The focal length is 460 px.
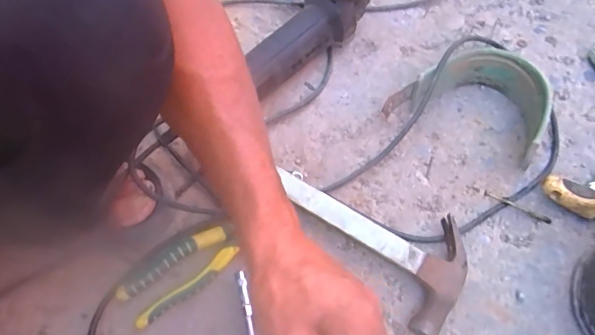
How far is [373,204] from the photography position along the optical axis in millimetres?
540

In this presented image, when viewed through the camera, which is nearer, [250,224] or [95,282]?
[250,224]

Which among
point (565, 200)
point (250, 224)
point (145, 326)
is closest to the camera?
point (250, 224)

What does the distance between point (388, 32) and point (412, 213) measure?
278 millimetres

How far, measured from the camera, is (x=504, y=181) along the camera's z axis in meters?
0.554

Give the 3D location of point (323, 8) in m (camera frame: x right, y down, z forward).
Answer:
(0.033, -0.203, 0.585)

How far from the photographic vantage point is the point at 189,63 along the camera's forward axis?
334 mm

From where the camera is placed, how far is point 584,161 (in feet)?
1.860

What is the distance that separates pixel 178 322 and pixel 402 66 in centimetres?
43.5

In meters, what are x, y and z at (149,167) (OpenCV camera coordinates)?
(-0.172, 0.000, 0.529)

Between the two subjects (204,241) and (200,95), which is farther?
(204,241)

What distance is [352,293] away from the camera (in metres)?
0.298

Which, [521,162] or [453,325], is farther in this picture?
[521,162]

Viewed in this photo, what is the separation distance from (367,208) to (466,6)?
1.243ft

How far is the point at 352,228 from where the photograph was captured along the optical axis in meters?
0.494

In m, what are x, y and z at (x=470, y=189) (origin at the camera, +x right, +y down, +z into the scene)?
(0.208, 0.026, 0.549)

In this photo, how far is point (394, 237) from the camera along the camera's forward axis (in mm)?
495

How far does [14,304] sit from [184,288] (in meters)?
0.180

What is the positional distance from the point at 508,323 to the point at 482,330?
2.8 centimetres

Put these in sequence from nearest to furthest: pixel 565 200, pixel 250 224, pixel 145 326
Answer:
pixel 250 224 < pixel 145 326 < pixel 565 200

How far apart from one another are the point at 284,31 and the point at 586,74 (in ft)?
1.379

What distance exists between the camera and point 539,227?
529 millimetres

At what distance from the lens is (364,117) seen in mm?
600
